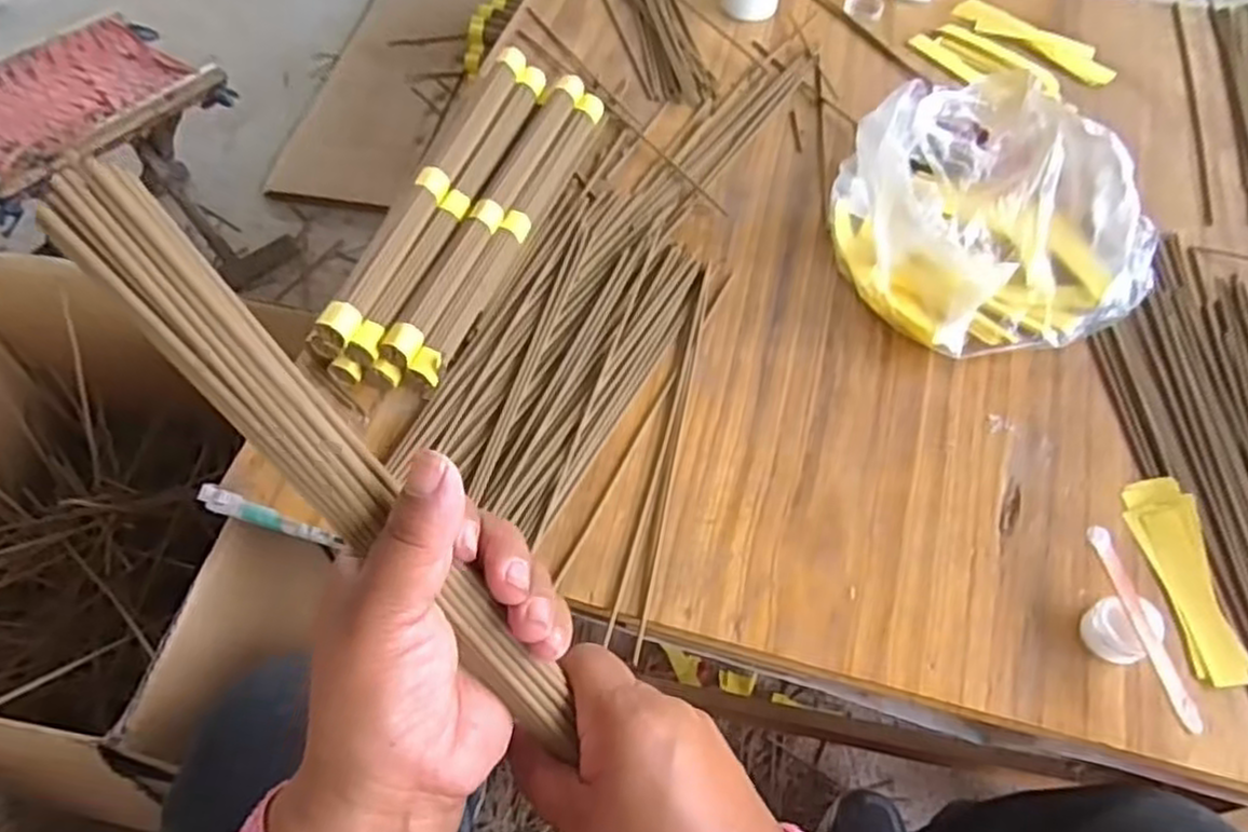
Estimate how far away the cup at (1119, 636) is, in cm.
46.3
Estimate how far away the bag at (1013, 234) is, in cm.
58.1
